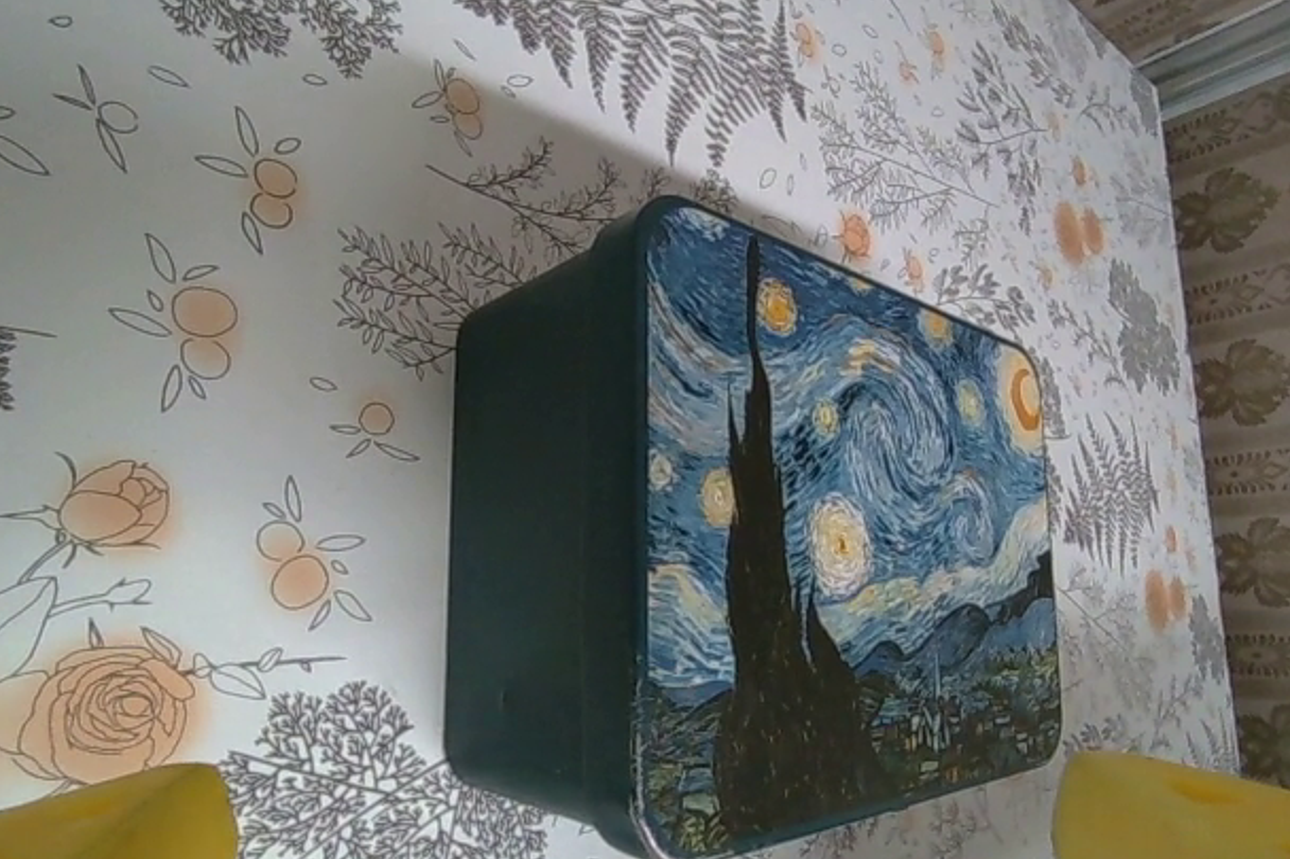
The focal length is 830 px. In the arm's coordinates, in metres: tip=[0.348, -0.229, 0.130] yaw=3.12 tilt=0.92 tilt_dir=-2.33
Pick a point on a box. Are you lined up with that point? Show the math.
Box: at (790, 516)
Where the gripper would land if it went straight down: (293, 728)
Error right in the image ≈ 0.075 m
Error up in the image ≈ 0.043 m
Image right, in the arm's axes = (cos(yaw), sin(yaw)) = (cos(3.12), sin(3.12)) = (-1.000, 0.022)
Image up, in the arm's axes = (-sin(yaw), cos(yaw)) = (-0.022, -1.000)
Move = error right × image right + error up × image up = 0.075 × (-1.000, 0.022) + 0.043 × (-0.022, -1.000) = (-0.076, -0.041) m
Goal = tip + move = (0.348, -0.229) + (-0.076, -0.041) = (0.272, -0.270) m
Length of the move = √((-0.076)² + (-0.041)²) = 0.086 m
Lined up (within 0.02 m)? 0.086 ≥ 0.02, so no
